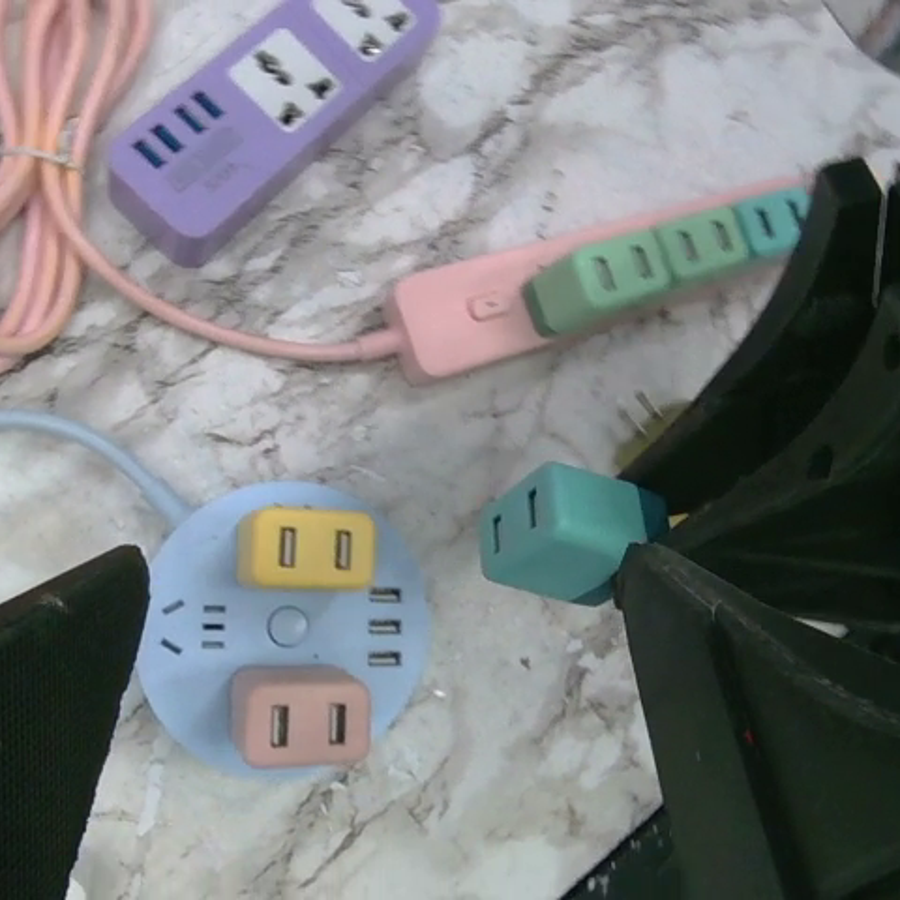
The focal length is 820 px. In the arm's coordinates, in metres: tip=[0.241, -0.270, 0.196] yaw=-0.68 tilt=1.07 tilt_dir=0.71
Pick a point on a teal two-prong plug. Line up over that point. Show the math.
Teal two-prong plug: pixel (563, 524)
Going straight down, the gripper lands at: (283, 574)
Offset right in the image ≈ 0.067 m
Offset up in the image ≈ 0.012 m
Image right, in the arm's axes = (cos(yaw), sin(yaw)) = (cos(-0.68), sin(-0.68)) = (0.778, -0.629)
Image up, in the arm's axes = (-sin(yaw), cos(yaw)) = (0.629, 0.778)
Move = offset right × image right + offset up × image up = 0.067 × (0.778, -0.629) + 0.012 × (0.629, 0.778) = (0.060, -0.033) m
Target = tip + move = (0.241, -0.270) + (0.060, -0.033) = (0.301, -0.303) m
Length of the move = √(0.060² + (-0.033)²) = 0.068 m
Lined up to begin with (within 0.02 m)? 0.068 ≥ 0.02, so no
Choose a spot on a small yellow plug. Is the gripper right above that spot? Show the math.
Small yellow plug: pixel (308, 548)
Going straight down, the gripper lands at: (283, 574)
Offset right in the image ≈ 0.008 m
Offset up in the image ≈ 0.008 m
Image right, in the arm's axes = (cos(yaw), sin(yaw)) = (cos(-0.68), sin(-0.68)) = (0.778, -0.629)
Image up, in the arm's axes = (-sin(yaw), cos(yaw)) = (0.629, 0.778)
Move = offset right × image right + offset up × image up = 0.008 × (0.778, -0.629) + 0.008 × (0.629, 0.778) = (0.011, 0.001) m
Target = tip + move = (0.241, -0.270) + (0.011, 0.001) = (0.252, -0.269) m
Length of the move = √(0.011² + 0.001²) = 0.011 m
Lined up (within 0.02 m)? 0.011 < 0.02, so yes
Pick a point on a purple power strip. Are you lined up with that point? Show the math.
Purple power strip: pixel (209, 154)
Going straight down, the gripper lands at: (283, 574)
Offset right in the image ≈ -0.027 m
Offset up in the image ≈ 0.159 m
Image right, in the arm's axes = (cos(yaw), sin(yaw)) = (cos(-0.68), sin(-0.68)) = (0.778, -0.629)
Image up, in the arm's axes = (-sin(yaw), cos(yaw)) = (0.629, 0.778)
Move = offset right × image right + offset up × image up = -0.027 × (0.778, -0.629) + 0.159 × (0.629, 0.778) = (0.079, 0.141) m
Target = tip + move = (0.241, -0.270) + (0.079, 0.141) = (0.320, -0.129) m
Length of the move = √(0.079² + 0.141²) = 0.162 m
Lined up (within 0.02 m)? 0.162 ≥ 0.02, so no
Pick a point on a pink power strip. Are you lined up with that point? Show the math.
Pink power strip: pixel (458, 314)
Going straight down, the gripper lands at: (283, 574)
Offset right in the image ≈ 0.076 m
Offset up in the image ≈ 0.108 m
Image right, in the arm's axes = (cos(yaw), sin(yaw)) = (cos(-0.68), sin(-0.68)) = (0.778, -0.629)
Image up, in the arm's axes = (-sin(yaw), cos(yaw)) = (0.629, 0.778)
Move = offset right × image right + offset up × image up = 0.076 × (0.778, -0.629) + 0.108 × (0.629, 0.778) = (0.127, 0.036) m
Target = tip + move = (0.241, -0.270) + (0.127, 0.036) = (0.368, -0.234) m
Length of the move = √(0.127² + 0.036²) = 0.132 m
Lined up (within 0.02 m)? 0.132 ≥ 0.02, so no
